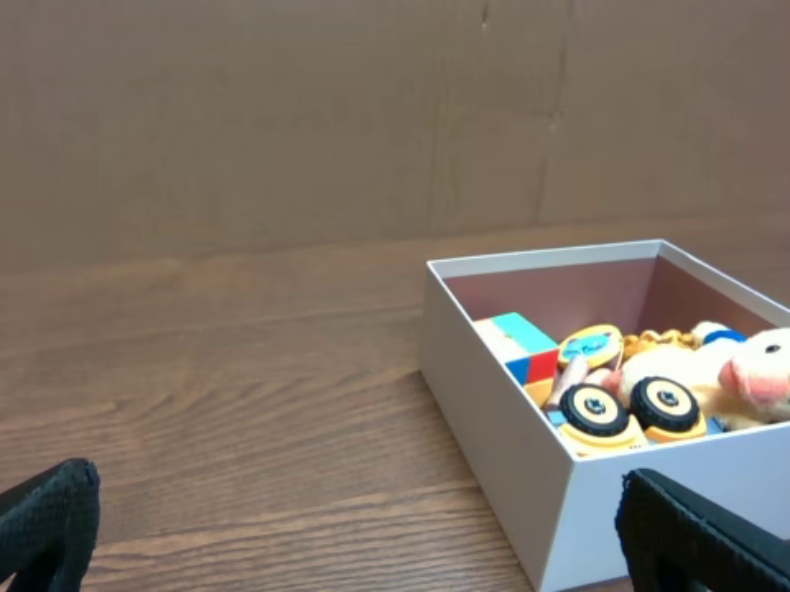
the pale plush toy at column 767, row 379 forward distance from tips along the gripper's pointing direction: 6.0 inches
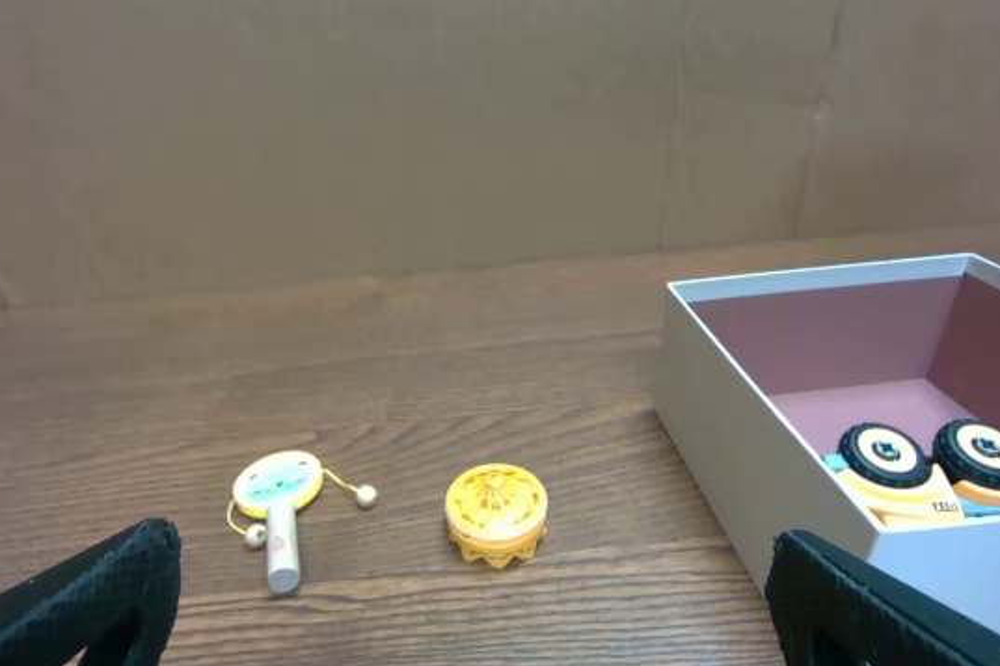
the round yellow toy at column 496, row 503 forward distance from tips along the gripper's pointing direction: 6.5 inches
